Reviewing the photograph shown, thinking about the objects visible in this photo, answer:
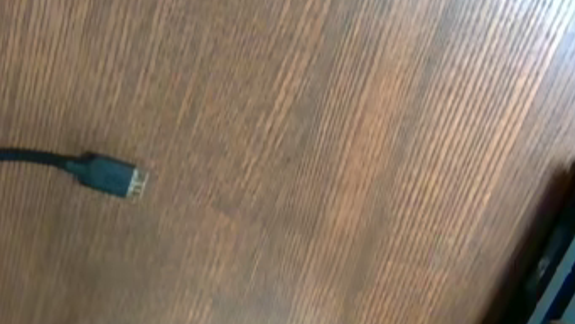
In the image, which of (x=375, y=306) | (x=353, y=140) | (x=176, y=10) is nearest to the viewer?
(x=176, y=10)

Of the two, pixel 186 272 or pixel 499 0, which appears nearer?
pixel 499 0

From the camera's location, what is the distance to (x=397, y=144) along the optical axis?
24.3 cm

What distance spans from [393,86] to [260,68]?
2.24 inches

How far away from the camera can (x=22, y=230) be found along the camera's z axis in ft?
0.83

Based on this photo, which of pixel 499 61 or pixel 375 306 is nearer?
pixel 499 61

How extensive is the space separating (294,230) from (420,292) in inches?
2.76

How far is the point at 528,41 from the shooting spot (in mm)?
230

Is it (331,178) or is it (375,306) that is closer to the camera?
(331,178)

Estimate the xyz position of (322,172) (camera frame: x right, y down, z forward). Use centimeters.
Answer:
(1.6, 0.5, 24.6)

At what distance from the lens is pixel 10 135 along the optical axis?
0.24 m

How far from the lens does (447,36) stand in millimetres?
228

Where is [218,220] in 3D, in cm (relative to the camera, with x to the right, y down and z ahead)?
(-3.2, 2.7, 25.2)

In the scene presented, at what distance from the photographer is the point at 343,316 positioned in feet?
0.89

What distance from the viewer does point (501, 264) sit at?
10.42 inches

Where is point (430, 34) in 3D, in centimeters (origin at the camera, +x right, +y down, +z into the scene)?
(5.9, -5.2, 22.7)

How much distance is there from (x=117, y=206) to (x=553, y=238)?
0.651 feet

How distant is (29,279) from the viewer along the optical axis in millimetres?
260

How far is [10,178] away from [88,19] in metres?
0.08

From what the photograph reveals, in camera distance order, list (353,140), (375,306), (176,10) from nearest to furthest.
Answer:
(176,10)
(353,140)
(375,306)

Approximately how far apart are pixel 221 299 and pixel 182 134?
85 mm

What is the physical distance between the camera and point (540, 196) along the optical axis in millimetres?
253

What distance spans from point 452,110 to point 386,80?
0.03 m
